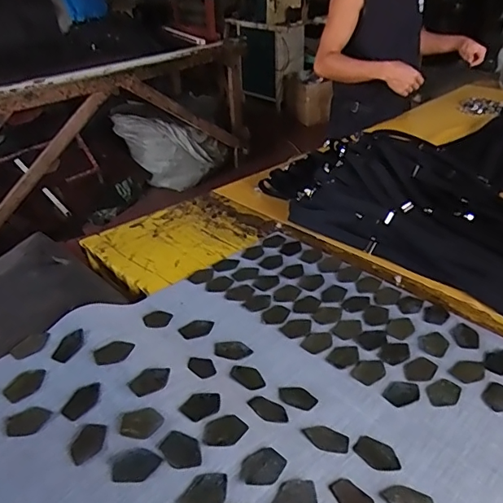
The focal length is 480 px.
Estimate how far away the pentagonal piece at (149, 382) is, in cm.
62.3
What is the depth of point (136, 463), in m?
0.53
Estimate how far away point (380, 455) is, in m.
0.57
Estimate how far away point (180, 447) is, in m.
0.54
